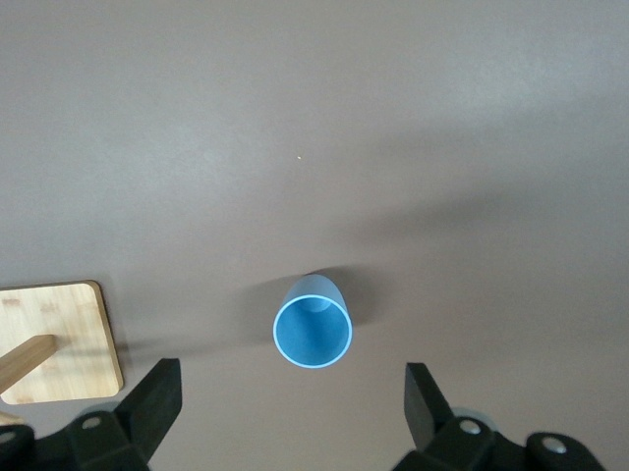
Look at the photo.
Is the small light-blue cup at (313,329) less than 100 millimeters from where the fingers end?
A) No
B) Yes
A
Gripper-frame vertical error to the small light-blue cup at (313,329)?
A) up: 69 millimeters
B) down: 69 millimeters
B
